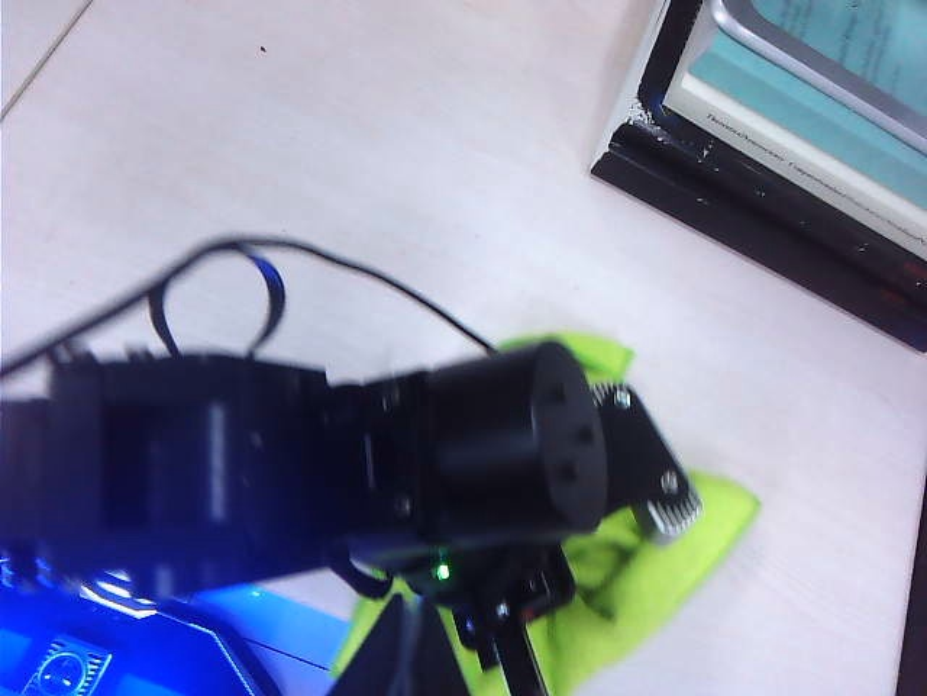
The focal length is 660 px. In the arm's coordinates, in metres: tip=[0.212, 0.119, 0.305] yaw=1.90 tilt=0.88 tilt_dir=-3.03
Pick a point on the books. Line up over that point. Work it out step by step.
Books: at (811, 118)
Where the gripper would land: (328, 563)
Gap right in the image ~ 0.264 m
Gap up in the image ~ 0.265 m
Image right, in the arm's axes = (cos(yaw), sin(yaw)) = (cos(1.90), sin(1.90)) = (-0.323, 0.946)
Image up, in the arm's axes = (-sin(yaw), cos(yaw)) = (-0.946, -0.323)
Move = gap right * image right + gap up * image up = 0.264 * (-0.323, 0.946) + 0.265 * (-0.946, -0.323) = (-0.336, 0.164) m
Target = tip + move = (0.212, 0.119) + (-0.336, 0.164) = (-0.124, 0.283) m
Distance to move = sqrt((-0.336)**2 + 0.164**2) = 0.374 m
Lined up before moving (within 0.02 m)? 0.374 >= 0.02, so no
